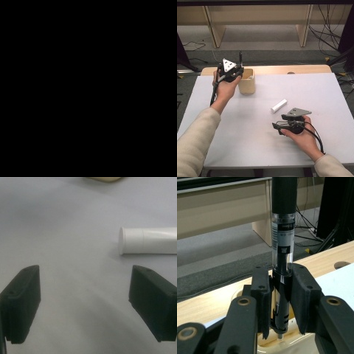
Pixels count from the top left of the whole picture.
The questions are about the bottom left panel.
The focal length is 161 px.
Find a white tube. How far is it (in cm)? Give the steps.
Pixel: (169, 240)
Endpoints: (172, 227), (172, 254)
Size in the image = 254 - 227 = 27 px
True size: about 2.5 cm
Depth = focal length * true size / size in the image = 161 * 2.5 / 27 = 14.9 cm
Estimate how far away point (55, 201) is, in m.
0.251
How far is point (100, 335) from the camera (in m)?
0.118
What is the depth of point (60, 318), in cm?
13.0
